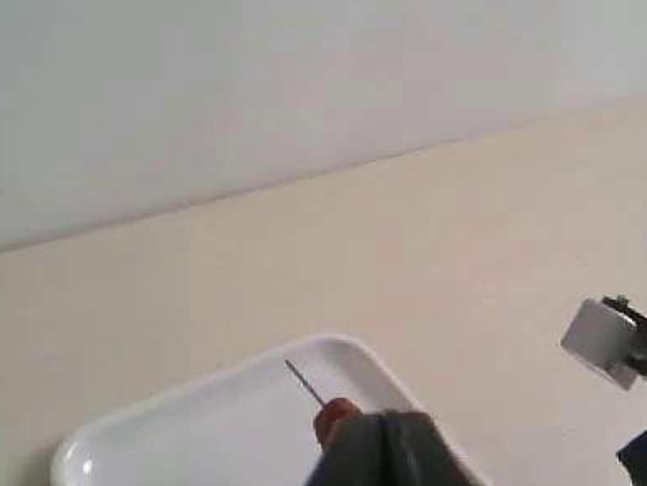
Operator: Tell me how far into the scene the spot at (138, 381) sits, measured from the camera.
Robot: roughly 44.8 centimetres
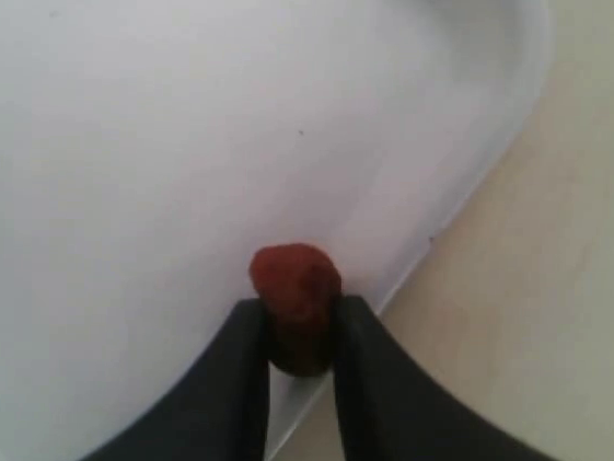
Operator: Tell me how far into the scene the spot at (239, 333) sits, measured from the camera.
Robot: roughly 9.9 centimetres
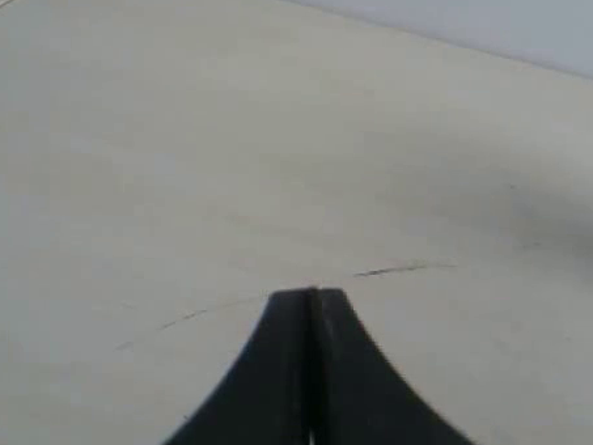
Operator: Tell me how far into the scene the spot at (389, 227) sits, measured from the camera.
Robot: roughly 40.4 centimetres
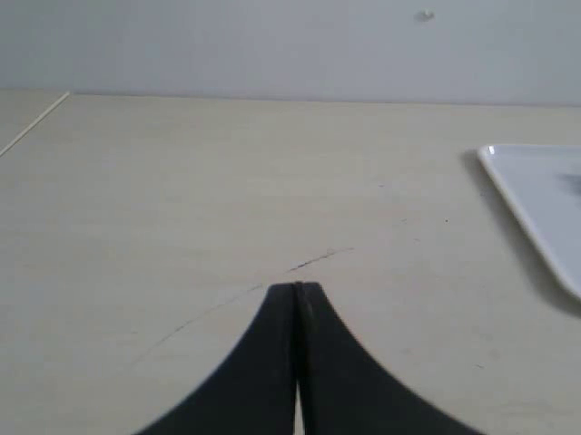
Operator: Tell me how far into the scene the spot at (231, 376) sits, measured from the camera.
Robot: roughly 7.4 centimetres
